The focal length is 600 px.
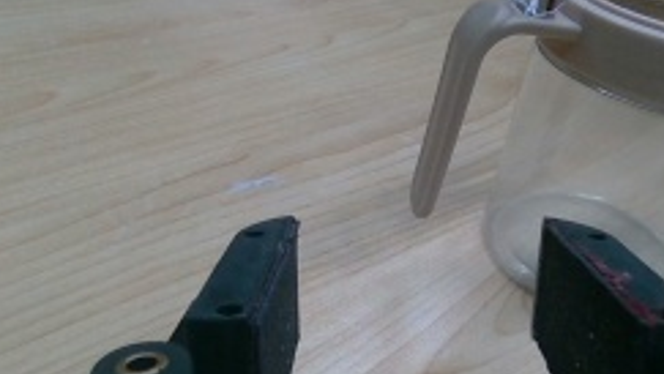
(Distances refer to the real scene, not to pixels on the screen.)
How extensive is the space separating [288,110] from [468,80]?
0.139 m

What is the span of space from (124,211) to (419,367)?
4.76 inches

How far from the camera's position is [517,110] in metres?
0.195

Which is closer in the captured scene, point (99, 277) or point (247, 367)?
point (247, 367)

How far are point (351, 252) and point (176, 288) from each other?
0.198 feet

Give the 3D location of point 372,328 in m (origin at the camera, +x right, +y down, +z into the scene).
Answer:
(0.013, 0.044, 0.180)

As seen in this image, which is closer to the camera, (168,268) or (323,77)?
(168,268)

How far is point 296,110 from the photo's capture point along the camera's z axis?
0.964 ft

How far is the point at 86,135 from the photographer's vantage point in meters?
0.261

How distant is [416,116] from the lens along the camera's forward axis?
11.85 inches

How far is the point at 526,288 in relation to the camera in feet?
0.652

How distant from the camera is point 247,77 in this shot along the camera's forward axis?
0.320 meters

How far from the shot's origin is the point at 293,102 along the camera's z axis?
0.987ft

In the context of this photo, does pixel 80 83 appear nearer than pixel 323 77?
Yes

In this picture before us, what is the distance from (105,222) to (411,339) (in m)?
0.115

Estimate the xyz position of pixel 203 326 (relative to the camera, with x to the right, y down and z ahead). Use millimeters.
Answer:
(-15, 17, 71)

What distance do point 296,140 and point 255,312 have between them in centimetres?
20.1

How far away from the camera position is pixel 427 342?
177 millimetres

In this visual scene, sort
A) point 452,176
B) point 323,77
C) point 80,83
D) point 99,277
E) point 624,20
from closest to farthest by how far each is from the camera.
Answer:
point 624,20 → point 99,277 → point 452,176 → point 80,83 → point 323,77

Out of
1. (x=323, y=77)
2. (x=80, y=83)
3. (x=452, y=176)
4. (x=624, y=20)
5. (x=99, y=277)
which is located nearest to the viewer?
(x=624, y=20)

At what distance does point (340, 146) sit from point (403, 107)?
0.055 meters

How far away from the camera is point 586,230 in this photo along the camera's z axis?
94 mm

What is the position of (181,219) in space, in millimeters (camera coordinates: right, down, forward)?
(-54, 12, 218)
